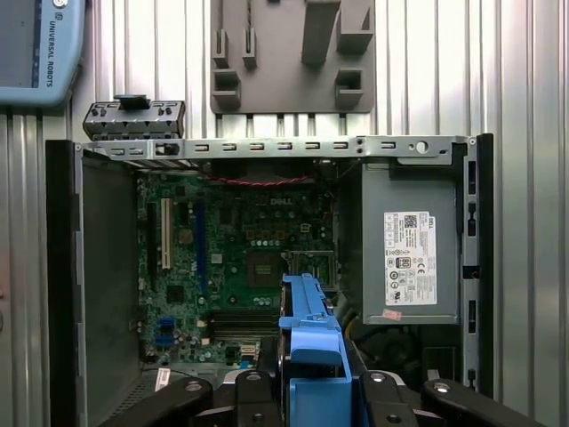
How far is pixel 405,407 from me, looking through this camera in inches? Use a full sentence.
The image puts pixel 405,407 at a depth of 3.6 inches.
I'd like the distance from the camera to the grey power-supply box near 409,258. Give it in inches. Use a full sentence.
In camera coordinates, the grey power-supply box near 409,258 has a depth of 11.4 inches.
So how far away from us is pixel 89,168 in this picture in inches? Use a full sentence.
From the lens, pixel 89,168 is about 11.9 inches away.
Depth check: which is nearer the camera, pixel 96,366 or pixel 310,369? Use a full sentence.
Between pixel 96,366 and pixel 310,369, the one more in the foreground is pixel 310,369.
Which of the two, pixel 243,389 or pixel 113,271, is further from the camera? Use a full sentence.
Between pixel 243,389 and pixel 113,271, the greater distance from the camera belongs to pixel 113,271.
